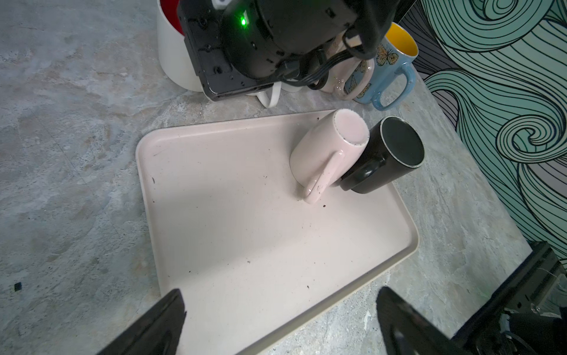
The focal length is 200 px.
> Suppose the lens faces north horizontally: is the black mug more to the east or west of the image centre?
east
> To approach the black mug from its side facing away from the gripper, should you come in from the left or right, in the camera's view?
right
